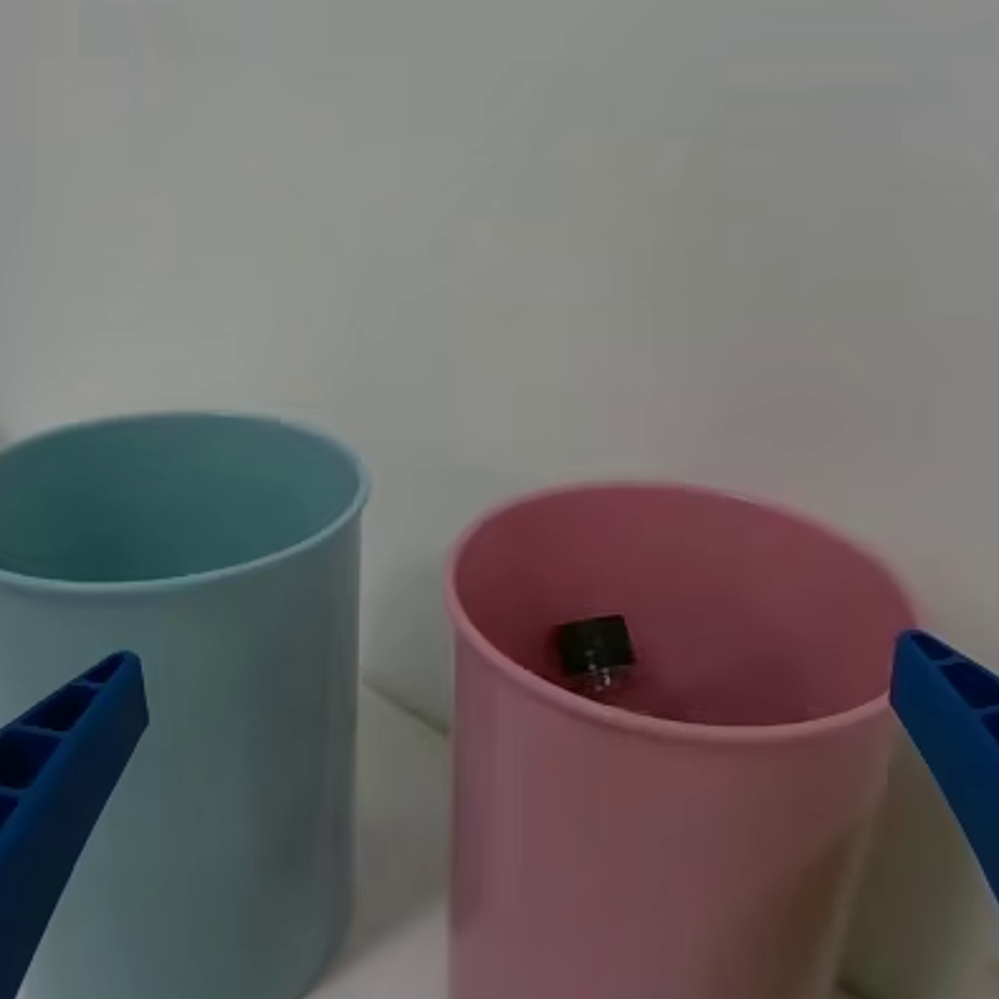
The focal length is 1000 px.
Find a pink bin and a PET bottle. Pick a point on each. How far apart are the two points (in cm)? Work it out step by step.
Pink bin: at (653, 939), depth ~ 30.0 cm
PET bottle: at (590, 646), depth ~ 42.4 cm
Difference across the image ~ 5.9 cm
Depth difference = 42.4 - 30.0 = 12.4 cm
Distance = sqrt(difference across the image**2 + depth difference**2) = sqrt(5.9**2 + 12.4**2) = 13.7 cm
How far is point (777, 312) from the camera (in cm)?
39.6
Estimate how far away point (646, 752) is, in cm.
27.5
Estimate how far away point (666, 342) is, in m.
0.433
